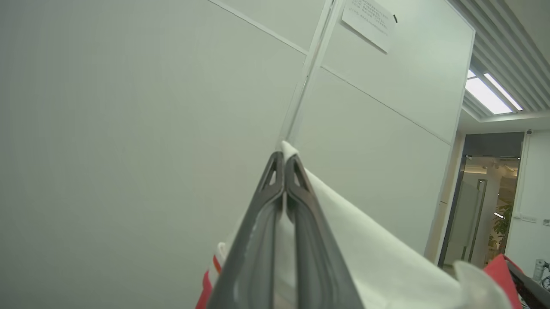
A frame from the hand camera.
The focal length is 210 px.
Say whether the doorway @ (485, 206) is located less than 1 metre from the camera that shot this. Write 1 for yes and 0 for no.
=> 0
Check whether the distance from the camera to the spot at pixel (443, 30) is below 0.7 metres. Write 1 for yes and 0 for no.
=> 0
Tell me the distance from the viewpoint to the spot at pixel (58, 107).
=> Approx. 0.554 metres
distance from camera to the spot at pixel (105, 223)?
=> Approx. 0.583 metres
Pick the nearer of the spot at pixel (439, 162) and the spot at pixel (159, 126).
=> The spot at pixel (159, 126)
